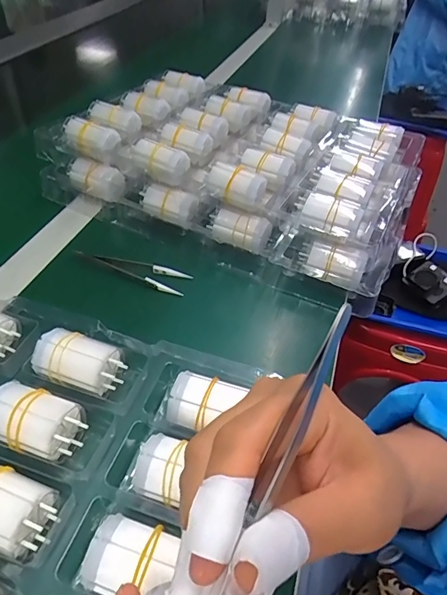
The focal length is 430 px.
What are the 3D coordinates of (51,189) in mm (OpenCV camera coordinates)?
(-208, -131, 516)

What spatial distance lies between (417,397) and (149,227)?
1.041 ft

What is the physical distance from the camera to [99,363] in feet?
1.020

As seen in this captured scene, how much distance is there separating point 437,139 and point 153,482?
148.4 centimetres

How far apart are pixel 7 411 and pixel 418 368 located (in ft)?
2.339

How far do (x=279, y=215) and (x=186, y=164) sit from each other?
0.424 ft

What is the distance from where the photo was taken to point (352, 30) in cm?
127.6

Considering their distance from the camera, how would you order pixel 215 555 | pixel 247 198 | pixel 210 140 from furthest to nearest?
pixel 210 140 > pixel 247 198 > pixel 215 555

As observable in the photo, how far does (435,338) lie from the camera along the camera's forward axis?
0.752m

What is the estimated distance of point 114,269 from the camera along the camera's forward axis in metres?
0.428

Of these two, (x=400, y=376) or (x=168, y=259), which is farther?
(x=400, y=376)

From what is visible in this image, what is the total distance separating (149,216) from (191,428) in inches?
10.15

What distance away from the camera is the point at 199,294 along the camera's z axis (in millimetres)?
463

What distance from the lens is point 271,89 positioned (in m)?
1.581

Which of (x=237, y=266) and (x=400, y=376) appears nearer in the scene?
(x=237, y=266)

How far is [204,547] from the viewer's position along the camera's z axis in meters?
0.128

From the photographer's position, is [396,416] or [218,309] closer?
[396,416]

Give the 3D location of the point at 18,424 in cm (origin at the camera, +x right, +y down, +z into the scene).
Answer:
(-13.3, 8.2, 27.6)

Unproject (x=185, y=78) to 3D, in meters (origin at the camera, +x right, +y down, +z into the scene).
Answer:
(-0.058, -0.329, 0.639)

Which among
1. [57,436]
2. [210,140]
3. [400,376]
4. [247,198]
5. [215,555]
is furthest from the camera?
[400,376]

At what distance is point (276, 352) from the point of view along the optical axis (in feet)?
1.496

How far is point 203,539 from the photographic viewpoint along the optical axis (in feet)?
0.426

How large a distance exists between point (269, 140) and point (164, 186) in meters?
0.141
